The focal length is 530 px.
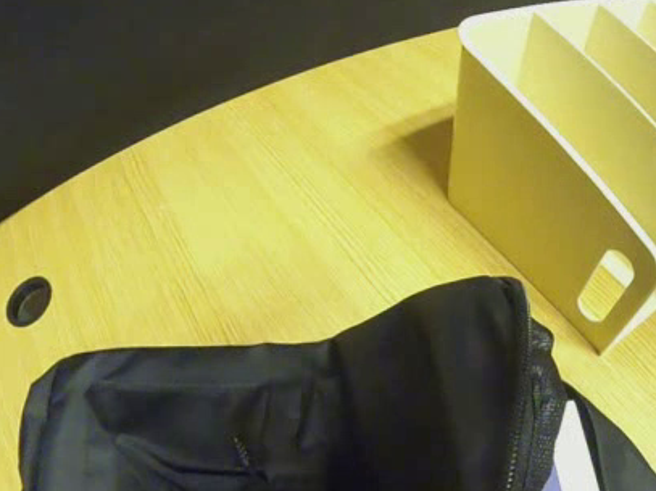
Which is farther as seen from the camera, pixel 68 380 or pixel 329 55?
pixel 329 55

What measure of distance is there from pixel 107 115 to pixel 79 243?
0.526ft

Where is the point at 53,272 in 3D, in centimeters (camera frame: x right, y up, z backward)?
(-31.0, -2.1, -51.8)

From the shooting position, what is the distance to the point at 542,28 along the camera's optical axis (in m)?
0.36

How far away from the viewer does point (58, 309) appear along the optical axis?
0.49m

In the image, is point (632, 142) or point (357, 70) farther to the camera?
point (357, 70)

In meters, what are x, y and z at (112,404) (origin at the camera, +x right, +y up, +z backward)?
(-0.172, -0.126, -0.353)

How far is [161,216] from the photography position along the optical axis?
0.54m

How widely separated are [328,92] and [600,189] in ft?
1.38

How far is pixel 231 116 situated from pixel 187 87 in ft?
0.24

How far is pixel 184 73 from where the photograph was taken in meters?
0.55

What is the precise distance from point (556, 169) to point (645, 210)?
11.2 centimetres

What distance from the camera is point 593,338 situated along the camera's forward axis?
372 millimetres

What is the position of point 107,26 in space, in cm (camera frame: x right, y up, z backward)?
(-23.3, 24.5, -43.5)

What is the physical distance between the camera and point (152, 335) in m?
0.45

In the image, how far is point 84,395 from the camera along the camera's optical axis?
0.36m

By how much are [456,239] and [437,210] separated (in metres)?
0.04

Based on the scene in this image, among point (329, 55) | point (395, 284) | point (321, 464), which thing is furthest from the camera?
point (329, 55)

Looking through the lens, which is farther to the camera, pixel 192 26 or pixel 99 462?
pixel 192 26

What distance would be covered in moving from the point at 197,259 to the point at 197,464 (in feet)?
0.75

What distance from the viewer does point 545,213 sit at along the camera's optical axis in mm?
353

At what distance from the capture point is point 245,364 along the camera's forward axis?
369mm

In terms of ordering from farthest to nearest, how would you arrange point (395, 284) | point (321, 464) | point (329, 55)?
point (329, 55)
point (395, 284)
point (321, 464)
